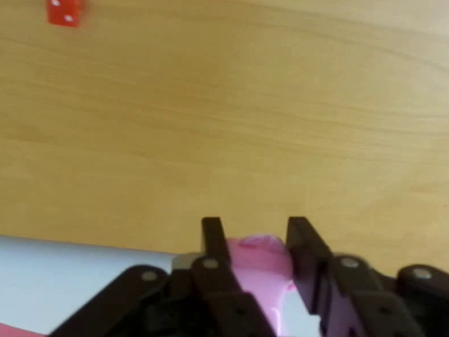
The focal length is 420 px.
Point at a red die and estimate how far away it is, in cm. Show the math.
Pixel: (61, 18)
Edge pixels: (47, 9), (82, 9)
Size in the image = 82 − 47 = 35 px
True size ≈ 1.8 cm
Distance = focal length × true size ÷ size in the image = 420 × 1.8 ÷ 35 = 21.6 cm
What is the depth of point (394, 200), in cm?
32.5
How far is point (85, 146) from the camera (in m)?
0.294
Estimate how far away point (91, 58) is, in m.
0.248
